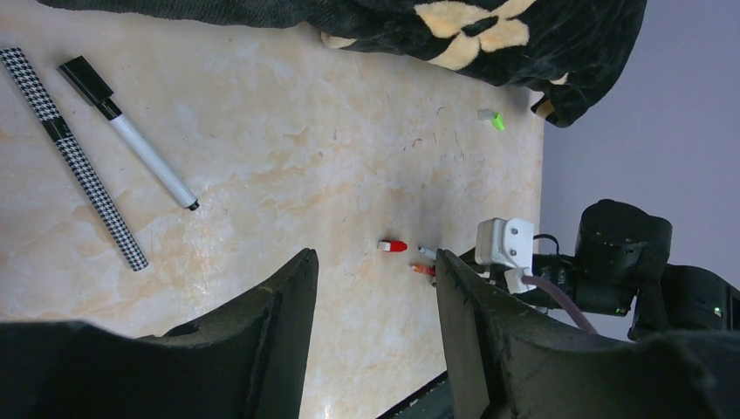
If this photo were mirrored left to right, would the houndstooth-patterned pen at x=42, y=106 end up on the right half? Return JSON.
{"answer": "yes"}
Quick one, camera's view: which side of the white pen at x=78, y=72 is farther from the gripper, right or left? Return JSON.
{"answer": "left"}
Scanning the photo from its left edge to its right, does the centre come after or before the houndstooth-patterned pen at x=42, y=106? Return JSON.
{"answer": "after"}
